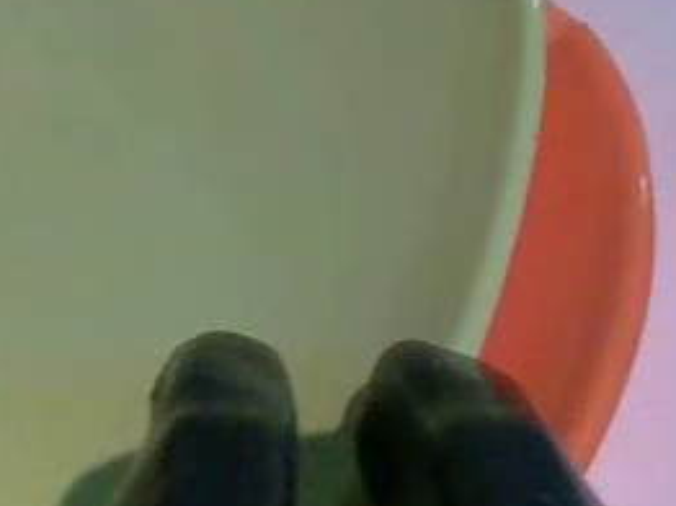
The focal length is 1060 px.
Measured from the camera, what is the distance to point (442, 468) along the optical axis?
0.075 metres

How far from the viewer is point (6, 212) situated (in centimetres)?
15.5

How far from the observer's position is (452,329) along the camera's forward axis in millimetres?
118

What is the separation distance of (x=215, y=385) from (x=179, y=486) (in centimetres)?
1.5

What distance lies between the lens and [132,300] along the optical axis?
13.7 centimetres

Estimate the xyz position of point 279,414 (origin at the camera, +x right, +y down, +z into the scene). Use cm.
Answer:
(-0.5, 1.3, 8.1)

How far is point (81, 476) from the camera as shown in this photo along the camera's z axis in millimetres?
126

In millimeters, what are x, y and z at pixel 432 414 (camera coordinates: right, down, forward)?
(7, 12, 81)

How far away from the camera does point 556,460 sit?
0.075 m

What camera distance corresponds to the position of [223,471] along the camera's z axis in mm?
71

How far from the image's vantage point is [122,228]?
0.475ft

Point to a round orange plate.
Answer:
[586,259]
